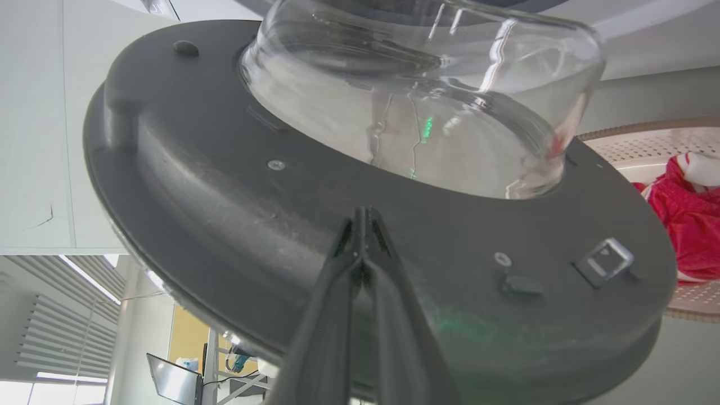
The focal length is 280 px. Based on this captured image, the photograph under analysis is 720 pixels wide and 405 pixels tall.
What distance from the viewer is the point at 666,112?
0.409 meters

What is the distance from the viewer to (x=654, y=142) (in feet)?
1.172
